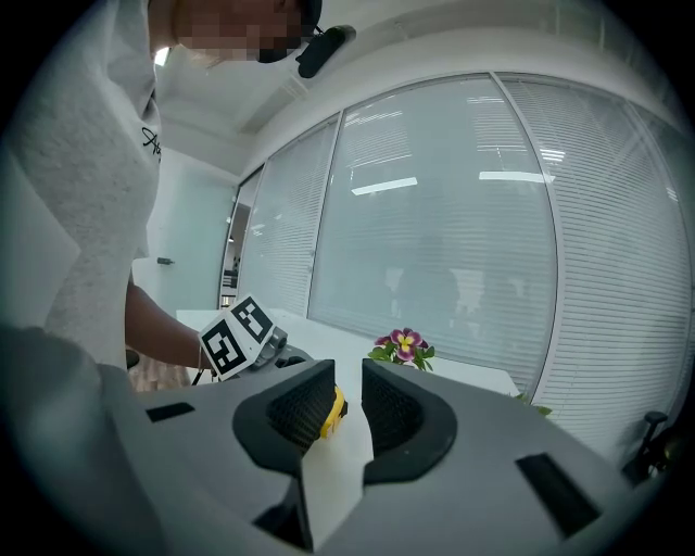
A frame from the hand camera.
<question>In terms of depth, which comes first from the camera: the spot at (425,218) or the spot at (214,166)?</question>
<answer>spot at (425,218)</answer>
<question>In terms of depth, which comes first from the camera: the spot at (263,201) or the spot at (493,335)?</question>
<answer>spot at (493,335)</answer>
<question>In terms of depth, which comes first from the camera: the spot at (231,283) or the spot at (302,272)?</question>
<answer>spot at (302,272)</answer>
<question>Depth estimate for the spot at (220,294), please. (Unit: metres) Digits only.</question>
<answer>2.0</answer>
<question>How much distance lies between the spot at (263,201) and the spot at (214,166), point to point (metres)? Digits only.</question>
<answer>1.4</answer>
